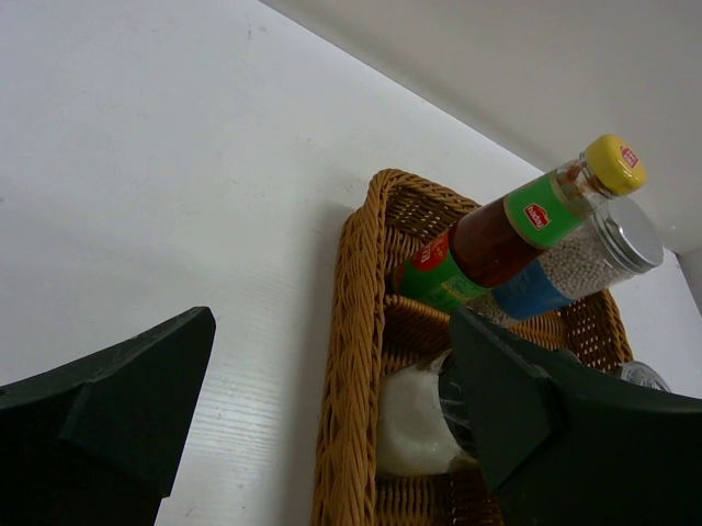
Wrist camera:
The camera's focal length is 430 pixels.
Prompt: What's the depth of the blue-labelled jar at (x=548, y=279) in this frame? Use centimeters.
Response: 31.4 cm

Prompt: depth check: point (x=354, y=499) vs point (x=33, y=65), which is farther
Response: point (x=33, y=65)

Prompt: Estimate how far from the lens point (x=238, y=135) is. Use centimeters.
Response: 35.7 cm

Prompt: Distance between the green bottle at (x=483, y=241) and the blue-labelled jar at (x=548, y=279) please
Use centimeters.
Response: 8.3 cm

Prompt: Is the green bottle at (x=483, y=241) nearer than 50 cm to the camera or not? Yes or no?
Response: yes

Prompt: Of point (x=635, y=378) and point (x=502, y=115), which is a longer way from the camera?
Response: point (x=502, y=115)

